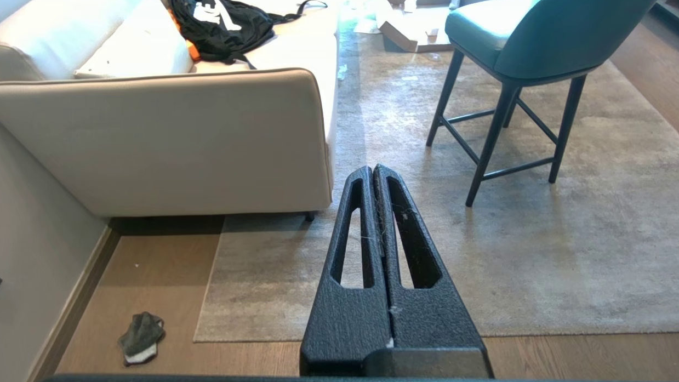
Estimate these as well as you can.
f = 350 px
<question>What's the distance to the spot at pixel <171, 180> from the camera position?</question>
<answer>1.104 m</answer>
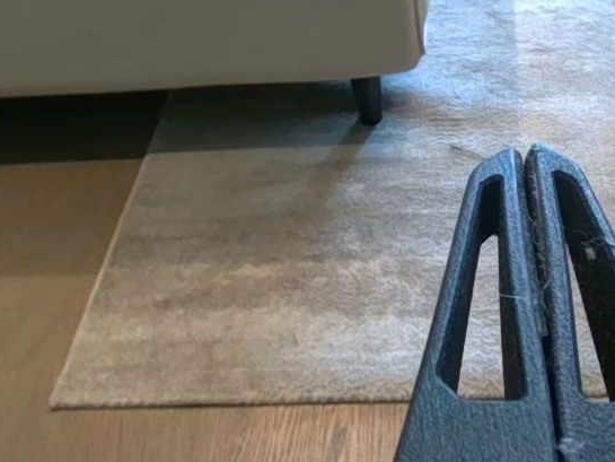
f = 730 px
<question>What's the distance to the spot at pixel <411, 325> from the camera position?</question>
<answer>0.874 m</answer>
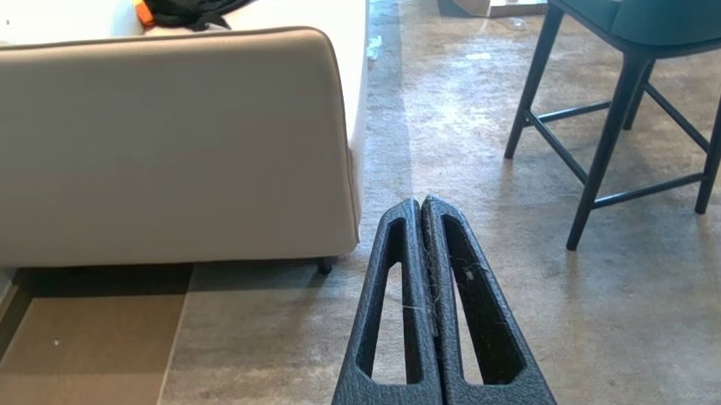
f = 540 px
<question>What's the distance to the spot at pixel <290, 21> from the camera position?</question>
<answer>1.361 m</answer>
